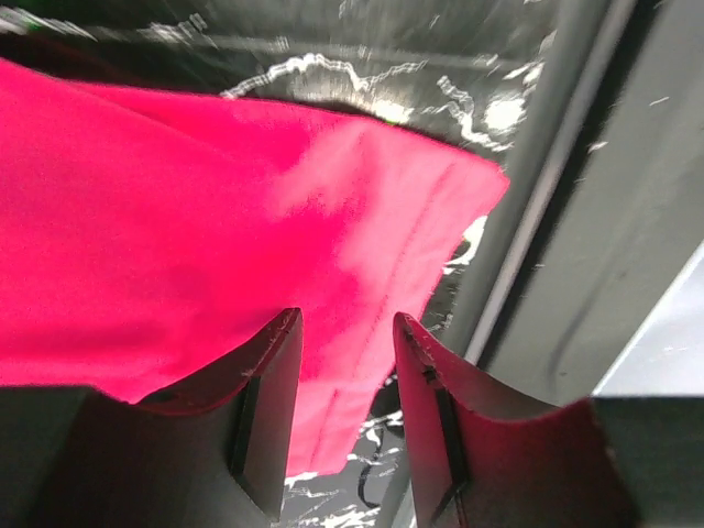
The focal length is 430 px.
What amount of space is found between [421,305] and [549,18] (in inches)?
4.44

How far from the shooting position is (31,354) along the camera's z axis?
12.5 centimetres

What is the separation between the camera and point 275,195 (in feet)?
0.433

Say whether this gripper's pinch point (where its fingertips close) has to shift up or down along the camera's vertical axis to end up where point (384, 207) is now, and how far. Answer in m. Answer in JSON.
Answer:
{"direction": "up", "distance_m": 0.040}

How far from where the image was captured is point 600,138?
176 millimetres

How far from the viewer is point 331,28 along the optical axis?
116 millimetres

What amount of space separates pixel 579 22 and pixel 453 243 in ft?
0.282

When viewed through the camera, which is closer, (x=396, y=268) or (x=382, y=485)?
(x=396, y=268)

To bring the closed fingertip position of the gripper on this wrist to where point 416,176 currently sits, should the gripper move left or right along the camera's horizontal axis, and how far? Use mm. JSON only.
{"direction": "right", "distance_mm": 23}

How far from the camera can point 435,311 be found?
0.682ft

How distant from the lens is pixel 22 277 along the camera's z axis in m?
0.115

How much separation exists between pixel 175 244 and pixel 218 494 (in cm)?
8.2

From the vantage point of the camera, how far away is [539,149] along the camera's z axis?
6.74 inches

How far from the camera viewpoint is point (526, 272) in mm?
216

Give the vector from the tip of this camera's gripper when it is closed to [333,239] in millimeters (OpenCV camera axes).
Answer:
(-5, -29, -1)

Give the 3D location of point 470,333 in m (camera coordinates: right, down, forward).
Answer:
(0.064, 0.036, 0.236)

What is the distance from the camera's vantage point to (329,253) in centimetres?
15.1

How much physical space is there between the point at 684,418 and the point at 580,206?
0.186m

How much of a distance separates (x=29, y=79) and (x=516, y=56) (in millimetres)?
137

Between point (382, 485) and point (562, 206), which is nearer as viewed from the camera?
point (562, 206)

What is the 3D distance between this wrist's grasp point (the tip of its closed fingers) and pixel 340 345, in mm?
28

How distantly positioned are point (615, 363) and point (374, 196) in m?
0.271

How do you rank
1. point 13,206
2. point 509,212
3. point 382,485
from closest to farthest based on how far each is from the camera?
point 13,206 < point 509,212 < point 382,485

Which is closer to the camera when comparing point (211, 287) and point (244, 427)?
point (244, 427)

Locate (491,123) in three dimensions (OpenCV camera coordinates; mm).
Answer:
(50, -52, 154)

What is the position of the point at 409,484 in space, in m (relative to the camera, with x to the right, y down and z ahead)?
(0.043, 0.168, 0.330)

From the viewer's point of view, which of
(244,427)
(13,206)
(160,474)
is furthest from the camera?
(13,206)
